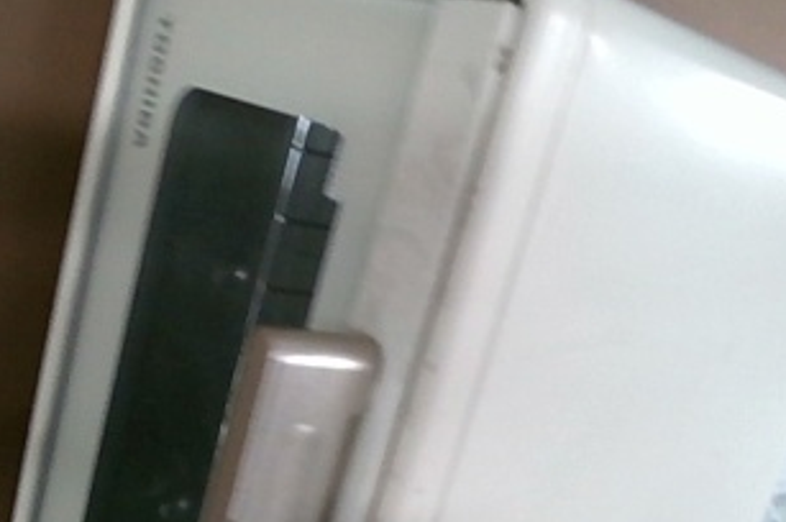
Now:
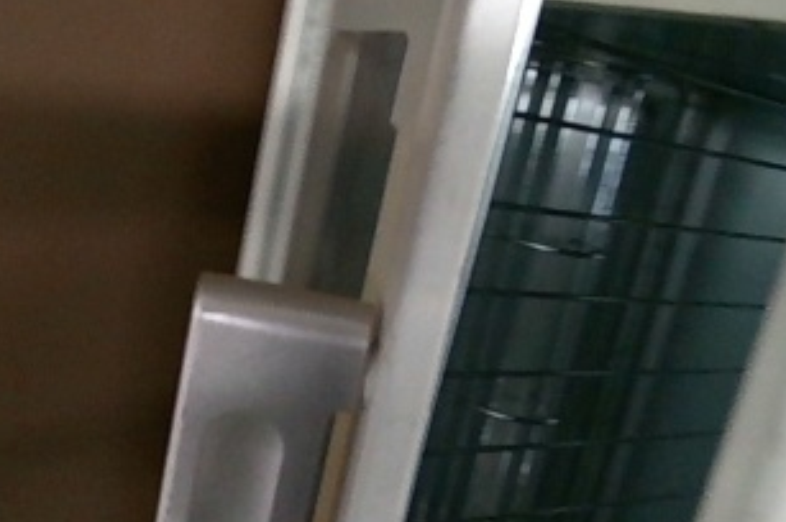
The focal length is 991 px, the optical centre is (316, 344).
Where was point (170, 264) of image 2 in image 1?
[6, 265]
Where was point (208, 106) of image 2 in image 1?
[41, 126]
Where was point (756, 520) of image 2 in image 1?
[393, 477]
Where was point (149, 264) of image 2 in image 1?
out of view
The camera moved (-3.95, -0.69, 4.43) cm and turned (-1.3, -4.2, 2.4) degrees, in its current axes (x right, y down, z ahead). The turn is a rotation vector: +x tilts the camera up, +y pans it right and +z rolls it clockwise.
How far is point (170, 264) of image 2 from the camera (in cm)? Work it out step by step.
In image 1: (6, 265)
Lens distortion: small
With the camera's turn undone = (6, 265) rotated by (1.3, 4.2, -2.4) degrees = (80, 255)
Shift in x = 80 - 170 = -90 px
Pixels from centre = 80 - 316 = -236 px
Depth = (focal length × move right - pixels from centre × move ahead) / shift = (991 × (-3.95) - (-236) × 4.43) / (-90) = (-3914.45 - (-1045.48)) / (-90) = -2868.97 / (-90) = 31.9 cm
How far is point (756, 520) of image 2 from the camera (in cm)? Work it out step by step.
In image 1: (393, 477)
Lens distortion: small
With the camera's turn undone = (393, 477) rotated by (1.3, 4.2, -2.4) degrees = (471, 450)
Shift in x = 471 - 756 = -285 px
Pixels from centre = 471 - 316 = 155 px
Depth = (focal length × move right - pixels from centre × move ahead) / shift = (991 × (-3.95) - 155 × 4.43) / (-285) = (-3914.45 - 686.65) / (-285) = -4601.1 / (-285) = 16.1 cm
